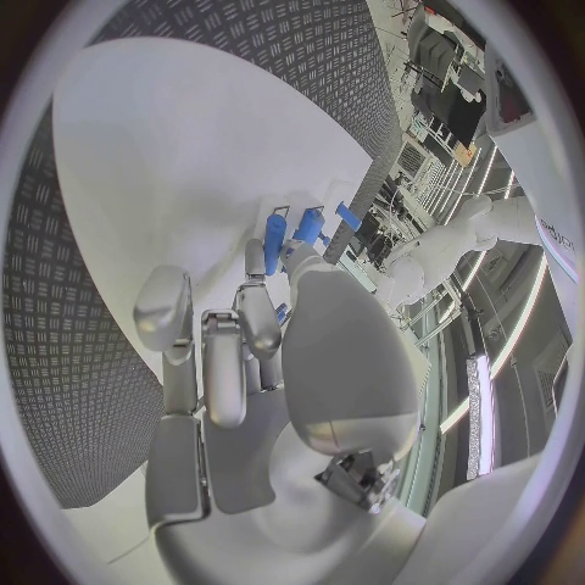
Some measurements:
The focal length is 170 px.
In this picture, how far from the camera is point (362, 163) in millimeters? Answer in JSON.
Answer: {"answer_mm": 230}
Camera-wise, point (310, 180) or point (363, 165), which is closer? Answer in JSON.
Answer: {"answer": "point (310, 180)"}
How far away does point (384, 144) sit from the point where this was shot in millimeters? Answer in JSON.
Answer: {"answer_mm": 260}
From where the camera sits, does point (239, 174) lie nearer than point (280, 297)? Answer in JSON.
Answer: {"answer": true}
Tell me the distance between point (239, 174) and point (198, 224). Use millimeters. Answer in JSON.
Answer: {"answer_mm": 34}
